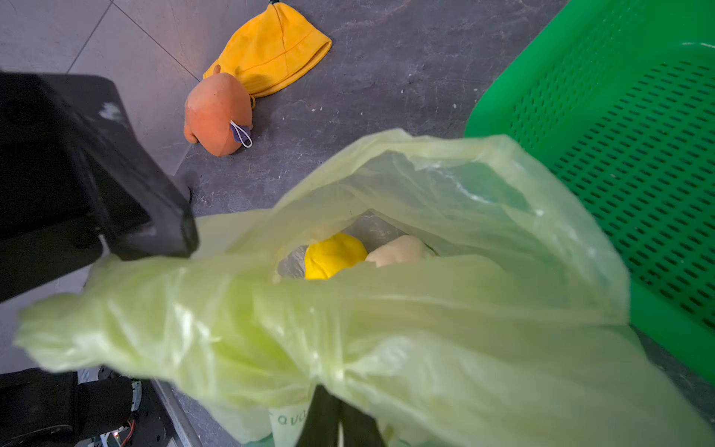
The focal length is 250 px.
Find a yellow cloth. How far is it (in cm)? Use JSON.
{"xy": [276, 47], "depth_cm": 44.7}
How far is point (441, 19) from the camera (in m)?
0.333
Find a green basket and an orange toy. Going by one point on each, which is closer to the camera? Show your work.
Green basket: at (601, 100), depth: about 22.3 cm
Orange toy: at (219, 115), depth: about 36.7 cm
Compare the depths: 22.3 < 36.7
Closer to the camera: green basket
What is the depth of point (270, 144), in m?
0.410
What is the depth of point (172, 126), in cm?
54.7
